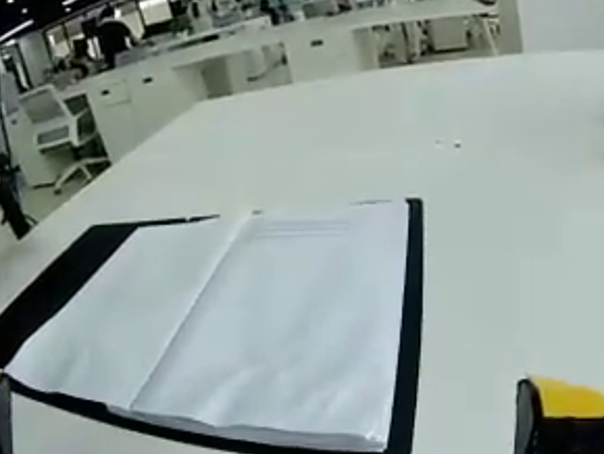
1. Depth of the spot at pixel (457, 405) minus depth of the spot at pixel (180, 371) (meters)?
-0.063
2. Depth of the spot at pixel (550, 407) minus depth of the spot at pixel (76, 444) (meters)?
-0.200
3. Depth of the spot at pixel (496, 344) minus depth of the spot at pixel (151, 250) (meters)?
-0.231
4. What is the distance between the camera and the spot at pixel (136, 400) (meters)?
0.301
